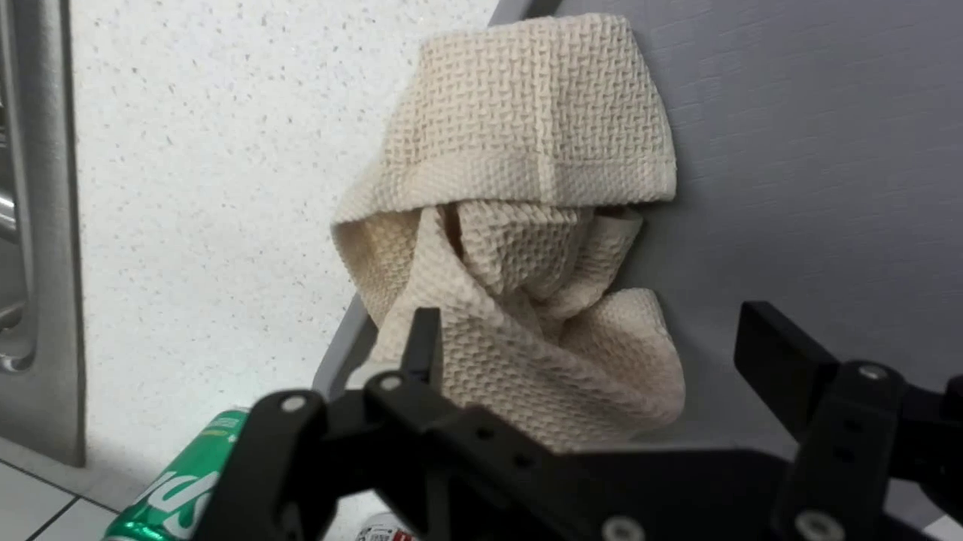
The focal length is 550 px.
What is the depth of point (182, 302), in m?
0.34
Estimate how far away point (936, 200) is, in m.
0.23
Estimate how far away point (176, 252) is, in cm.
32.9
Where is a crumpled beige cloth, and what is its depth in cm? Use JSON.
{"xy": [527, 135], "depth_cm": 20.0}
